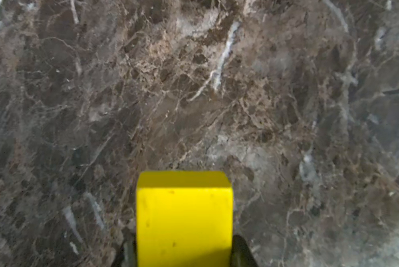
Q: how far are the fingertips from the held yellow block located at (184, 203)?
Answer: Looks like 0.024 meters.
